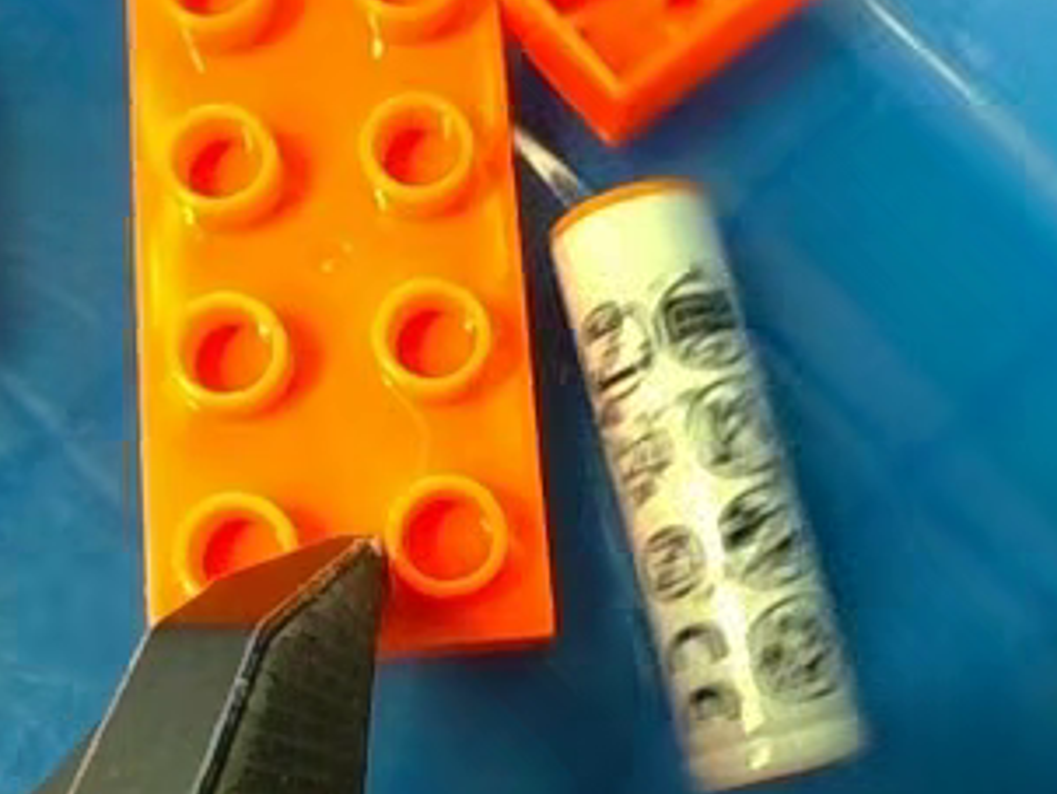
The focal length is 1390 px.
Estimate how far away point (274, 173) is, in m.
0.11
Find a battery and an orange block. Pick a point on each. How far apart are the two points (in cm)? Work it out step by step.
Battery: at (736, 599), depth ≈ 11.2 cm
Orange block: at (334, 323), depth ≈ 11.1 cm
Gap across the image ≈ 3.9 cm
Depth gap = 11.2 - 11.1 = 0.1 cm
Total distance = √(gap across the image² + depth gap²) = √(3.9² + 0.1²) = 3.9 cm
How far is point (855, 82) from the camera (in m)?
0.14
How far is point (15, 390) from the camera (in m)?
0.12
